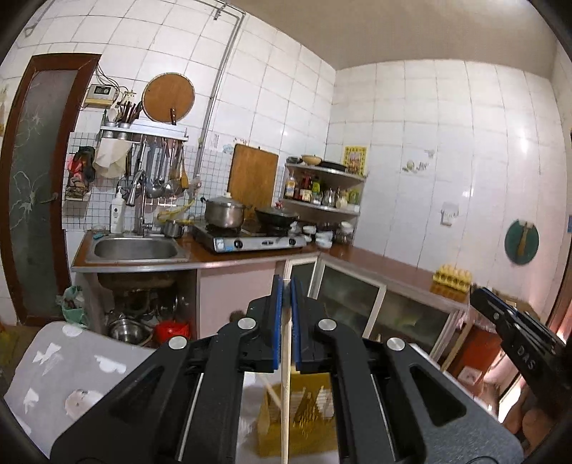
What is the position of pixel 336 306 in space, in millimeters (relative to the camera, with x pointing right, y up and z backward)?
(372, -584, -1526)

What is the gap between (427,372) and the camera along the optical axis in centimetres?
4.7

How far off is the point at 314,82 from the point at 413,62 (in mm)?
1091

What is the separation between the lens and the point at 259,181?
1.776 meters

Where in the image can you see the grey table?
(47, 361)

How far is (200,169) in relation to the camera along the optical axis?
4.660 ft

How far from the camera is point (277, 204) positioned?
1.968 meters

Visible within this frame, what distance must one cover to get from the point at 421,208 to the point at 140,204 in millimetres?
2060

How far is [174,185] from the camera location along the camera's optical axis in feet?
4.167

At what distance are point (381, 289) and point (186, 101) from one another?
5.782ft

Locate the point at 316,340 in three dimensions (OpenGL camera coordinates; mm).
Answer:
(11, -42, -73)

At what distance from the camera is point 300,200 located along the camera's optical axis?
1922 millimetres

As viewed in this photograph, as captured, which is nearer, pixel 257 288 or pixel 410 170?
pixel 257 288

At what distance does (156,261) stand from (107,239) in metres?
0.431

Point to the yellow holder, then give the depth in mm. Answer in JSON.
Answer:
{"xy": [304, 403], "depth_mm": 267}

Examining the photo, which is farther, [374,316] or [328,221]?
[328,221]

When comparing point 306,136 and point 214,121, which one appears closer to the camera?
point 214,121

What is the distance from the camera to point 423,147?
1526mm

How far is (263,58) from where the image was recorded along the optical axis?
1.494m
